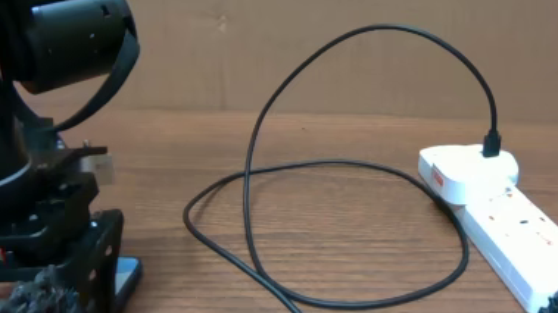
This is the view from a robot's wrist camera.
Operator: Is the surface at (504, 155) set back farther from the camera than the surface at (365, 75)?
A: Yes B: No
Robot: B
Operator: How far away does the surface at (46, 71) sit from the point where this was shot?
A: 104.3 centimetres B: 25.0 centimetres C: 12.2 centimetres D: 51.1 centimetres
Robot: B
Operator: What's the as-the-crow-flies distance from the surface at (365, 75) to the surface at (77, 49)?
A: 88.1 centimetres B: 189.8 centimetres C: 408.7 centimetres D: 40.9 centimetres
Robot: D
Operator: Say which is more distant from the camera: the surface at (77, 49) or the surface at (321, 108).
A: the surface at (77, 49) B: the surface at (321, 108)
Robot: B
